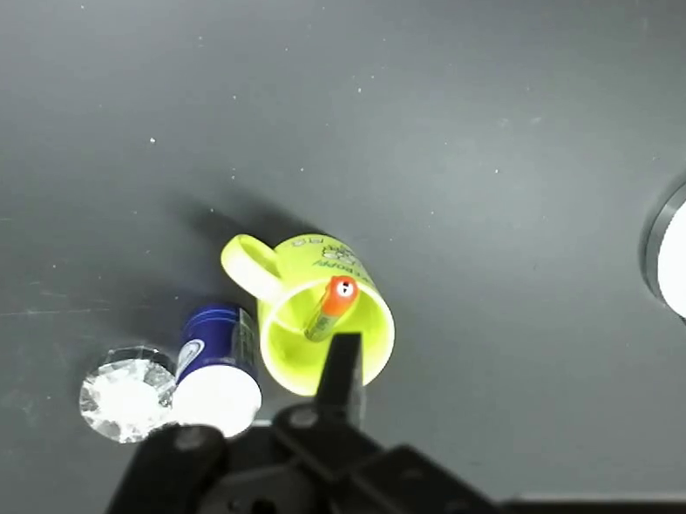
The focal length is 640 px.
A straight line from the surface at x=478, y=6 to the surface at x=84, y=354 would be 380 millimetres long.
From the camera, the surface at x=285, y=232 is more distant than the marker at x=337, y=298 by 97 millimetres.
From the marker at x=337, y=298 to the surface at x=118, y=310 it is 186 millimetres.
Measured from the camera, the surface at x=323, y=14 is 440 millimetres away.
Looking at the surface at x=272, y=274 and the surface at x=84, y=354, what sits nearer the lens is the surface at x=272, y=274.
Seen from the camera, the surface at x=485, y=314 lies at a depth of 540 millimetres.
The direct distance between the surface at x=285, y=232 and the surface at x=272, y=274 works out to 80 millimetres.
